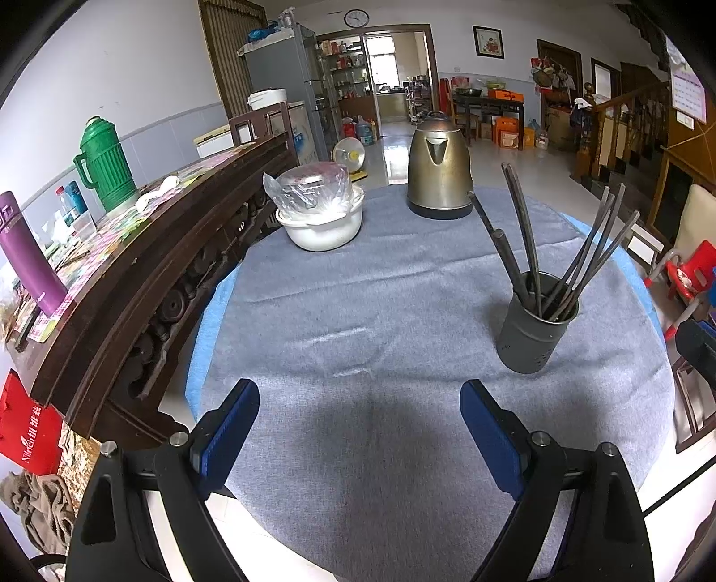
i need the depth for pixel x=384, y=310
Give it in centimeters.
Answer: 40.1
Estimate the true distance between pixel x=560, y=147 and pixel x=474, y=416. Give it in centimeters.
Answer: 507.6
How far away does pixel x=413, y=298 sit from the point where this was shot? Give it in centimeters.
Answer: 40.8
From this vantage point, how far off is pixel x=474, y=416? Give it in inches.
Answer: 3.7
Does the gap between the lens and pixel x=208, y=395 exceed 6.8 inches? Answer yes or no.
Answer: Yes.
